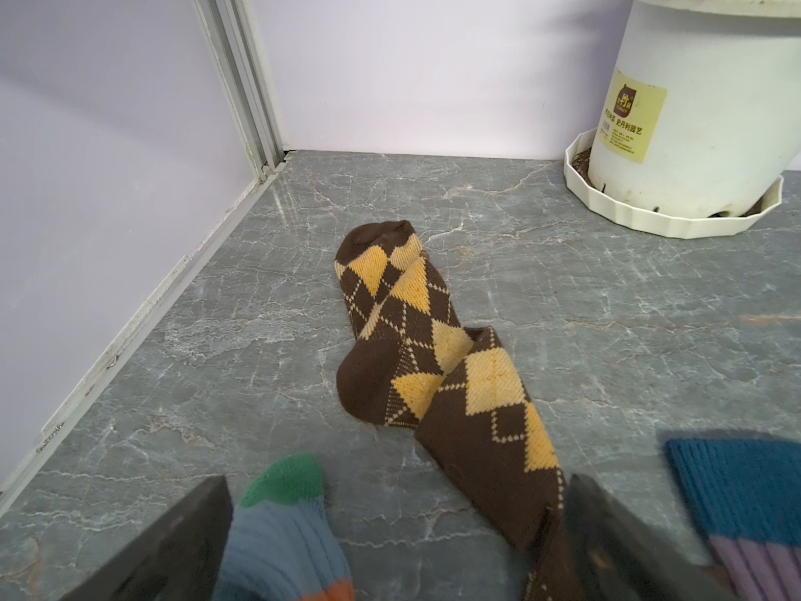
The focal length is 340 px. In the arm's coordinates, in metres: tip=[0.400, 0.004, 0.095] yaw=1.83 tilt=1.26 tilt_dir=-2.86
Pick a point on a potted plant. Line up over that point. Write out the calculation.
Potted plant: at (721, 121)
Spot straight below the gripper: (399, 563)
Gap right in the image ≈ 0.220 m
Gap up in the image ≈ 0.206 m
Image right, in the arm's axes = (cos(yaw), sin(yaw)) = (cos(1.83), sin(1.83)) = (-0.256, 0.967)
Image up, in the arm's axes = (-sin(yaw), cos(yaw)) = (-0.967, -0.256)
Move = gap right × image right + gap up × image up = 0.220 × (-0.256, 0.967) + 0.206 × (-0.967, -0.256) = (-0.256, 0.160) m
Goal = tip + move = (0.400, 0.004) + (-0.256, 0.160) = (0.144, 0.164) m
Distance to move = √((-0.256)² + 0.160²) = 0.302 m
Already lined up (within 0.02 m)? 0.302 ≥ 0.02, so no
